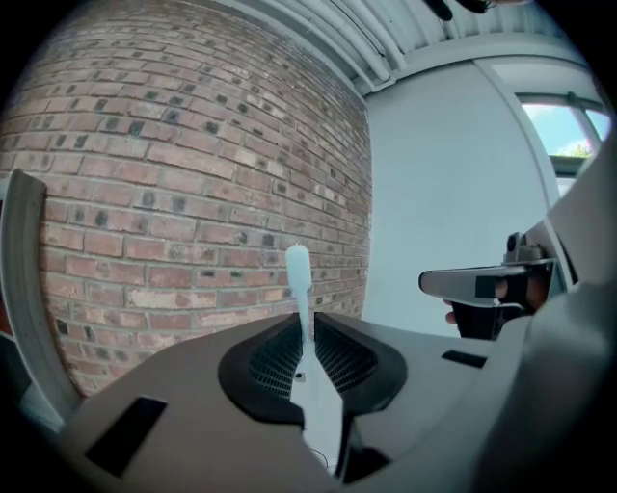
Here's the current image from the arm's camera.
how far away is the surface at (365, 254) from the point at (301, 288)
I need it in cm.
85.1
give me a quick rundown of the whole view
A brick wall fills the left side and a plain pale wall is on the right, with a white ribbed ceiling above and a window at the upper right. Grey and black device parts take up the foreground, with a narrow pale piece sticking up in the middle. Another dark and grey device part shows at the right, with what looks like fingers behind it.
Less than 20 centimetres between the lens and the point at (301, 288)?
yes
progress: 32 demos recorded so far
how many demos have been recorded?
32 demos have been recorded so far.
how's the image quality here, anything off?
It's a bit soft, with strong fisheye distortion and dark corners, but the lighting is good enough to see the scene.
What is the depth value of the surface at (365, 254)? I need it in cm.
86.9
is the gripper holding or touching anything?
Can't tell, no clearly held object
